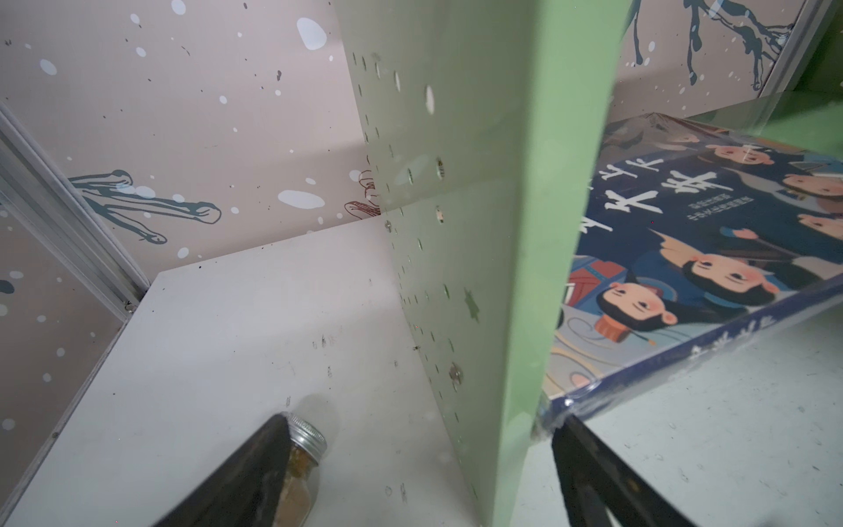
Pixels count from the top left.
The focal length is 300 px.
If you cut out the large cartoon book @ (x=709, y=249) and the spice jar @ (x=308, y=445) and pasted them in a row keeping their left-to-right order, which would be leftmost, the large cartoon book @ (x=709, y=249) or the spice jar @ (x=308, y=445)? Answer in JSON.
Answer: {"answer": "the spice jar"}
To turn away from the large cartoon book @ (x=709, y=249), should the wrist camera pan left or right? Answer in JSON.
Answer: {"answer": "left"}
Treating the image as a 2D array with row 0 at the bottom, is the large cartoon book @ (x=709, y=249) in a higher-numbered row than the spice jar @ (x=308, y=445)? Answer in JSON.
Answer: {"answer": "yes"}
